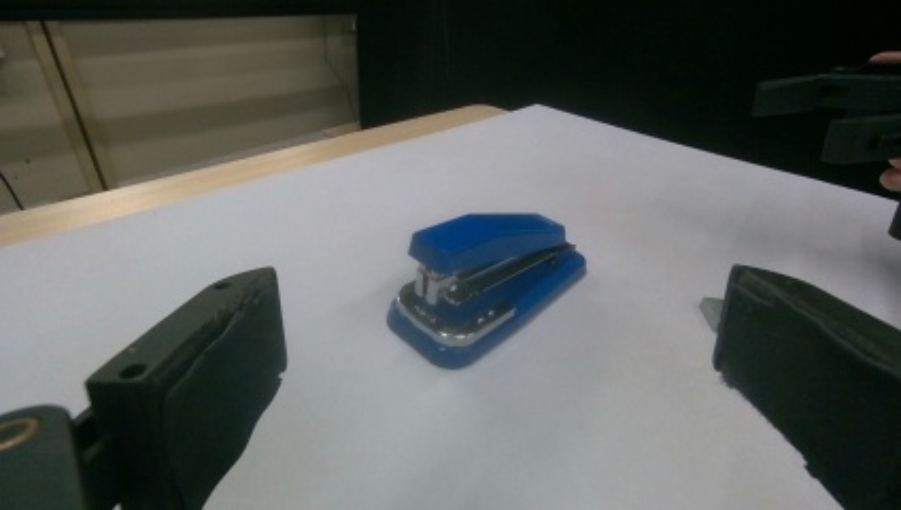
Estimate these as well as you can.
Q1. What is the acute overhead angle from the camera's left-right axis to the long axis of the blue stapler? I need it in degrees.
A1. approximately 44 deg

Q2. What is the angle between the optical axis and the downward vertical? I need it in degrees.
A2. approximately 57 deg

